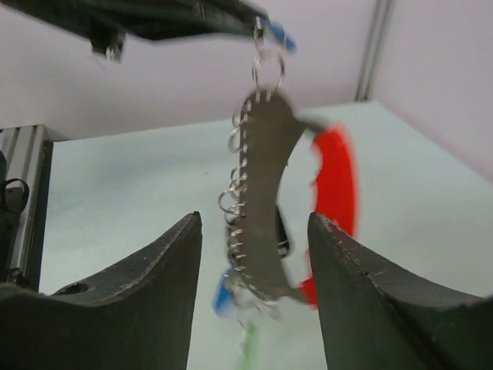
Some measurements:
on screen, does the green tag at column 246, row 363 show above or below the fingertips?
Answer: Below.
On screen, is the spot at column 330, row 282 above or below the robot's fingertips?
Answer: Below.
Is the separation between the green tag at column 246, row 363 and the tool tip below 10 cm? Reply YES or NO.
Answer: NO.
